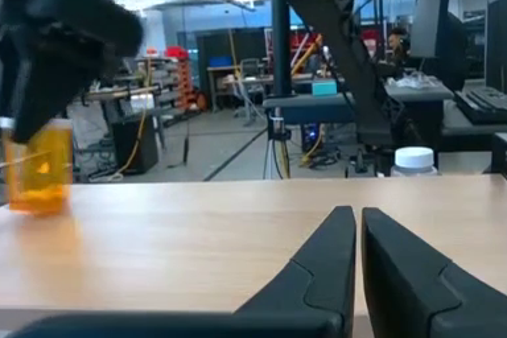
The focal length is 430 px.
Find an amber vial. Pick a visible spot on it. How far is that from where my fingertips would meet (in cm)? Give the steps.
Where the fingertips would meet: pixel (358, 225), depth ≈ 11.0 cm
Amber vial: pixel (38, 173), depth ≈ 31.0 cm
Forward = object depth - fingertip depth = 31.0 - 11.0 = 20.0 cm
Right of the fingertips ≈ -21.5 cm
Down from the fingertips ≈ -0.2 cm
Distance = √(forward² + right² + down²) = √(20.0² + (-21.5)² + (-0.2)²) = 29.4 cm
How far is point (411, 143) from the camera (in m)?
0.675
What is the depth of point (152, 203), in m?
0.331
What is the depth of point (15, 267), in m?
0.235
